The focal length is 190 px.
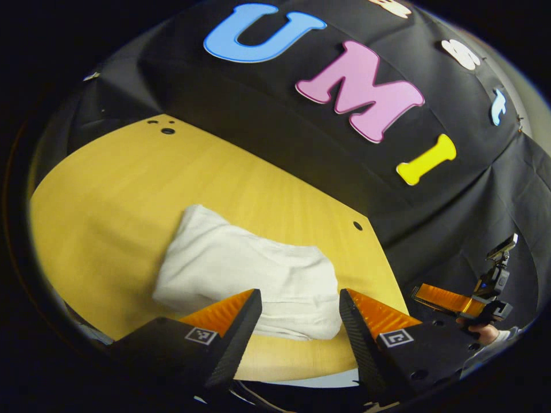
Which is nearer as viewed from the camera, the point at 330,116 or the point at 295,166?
the point at 330,116

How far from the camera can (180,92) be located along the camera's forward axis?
0.477 m

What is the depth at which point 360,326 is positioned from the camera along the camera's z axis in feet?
0.246

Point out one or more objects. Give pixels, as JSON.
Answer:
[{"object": "folded trousers", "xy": [246, 275]}, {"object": "table", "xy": [120, 189]}]

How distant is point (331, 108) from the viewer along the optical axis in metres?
0.476

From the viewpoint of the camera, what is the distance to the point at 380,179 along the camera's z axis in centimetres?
63.3

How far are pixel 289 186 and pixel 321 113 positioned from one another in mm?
303

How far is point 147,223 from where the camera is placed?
0.903 ft

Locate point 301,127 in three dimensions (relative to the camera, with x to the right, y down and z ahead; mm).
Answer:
(76, -295, 543)

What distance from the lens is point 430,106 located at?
0.372 metres

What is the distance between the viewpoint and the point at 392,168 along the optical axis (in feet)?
1.918

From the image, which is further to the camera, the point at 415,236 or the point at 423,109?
the point at 415,236

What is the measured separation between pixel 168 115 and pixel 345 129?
26.62 inches

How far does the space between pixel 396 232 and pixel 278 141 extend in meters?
0.819

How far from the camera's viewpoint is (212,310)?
10.0cm

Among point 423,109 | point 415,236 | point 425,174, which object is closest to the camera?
point 423,109

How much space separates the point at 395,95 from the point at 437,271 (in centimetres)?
96.2

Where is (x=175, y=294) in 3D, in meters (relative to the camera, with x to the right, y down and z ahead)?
(-0.135, 0.125, 0.188)
